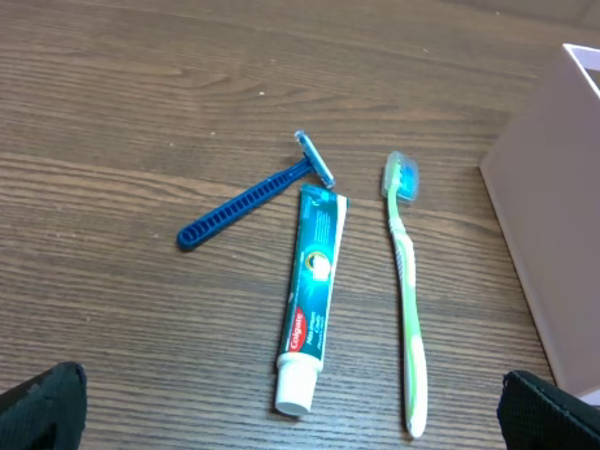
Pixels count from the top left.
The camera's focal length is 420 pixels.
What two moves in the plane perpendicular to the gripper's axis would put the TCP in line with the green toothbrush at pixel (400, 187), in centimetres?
Move 7.3 centimetres right and 2.8 centimetres down.

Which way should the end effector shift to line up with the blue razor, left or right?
Should be left.

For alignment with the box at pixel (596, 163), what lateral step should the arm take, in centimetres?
15.9 centimetres right, approximately.

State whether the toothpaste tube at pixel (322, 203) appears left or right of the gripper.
Right, judging by the image.

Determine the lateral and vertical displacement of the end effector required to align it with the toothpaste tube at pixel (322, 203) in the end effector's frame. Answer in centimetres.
It's 1.6 centimetres right and 2.7 centimetres down.

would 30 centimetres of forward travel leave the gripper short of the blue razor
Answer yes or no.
no

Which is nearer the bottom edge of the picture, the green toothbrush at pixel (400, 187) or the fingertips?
The fingertips are closer to the bottom edge than the green toothbrush at pixel (400, 187).

